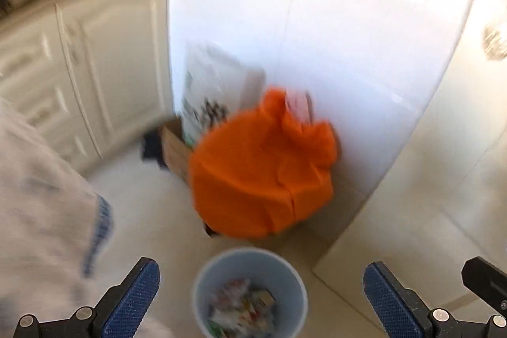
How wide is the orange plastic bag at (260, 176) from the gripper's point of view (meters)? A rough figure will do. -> 0.37 m
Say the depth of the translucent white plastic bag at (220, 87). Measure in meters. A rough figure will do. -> 0.61 m
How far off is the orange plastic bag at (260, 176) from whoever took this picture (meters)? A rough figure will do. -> 0.56 m
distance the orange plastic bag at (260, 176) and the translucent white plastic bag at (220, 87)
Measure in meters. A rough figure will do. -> 0.27 m
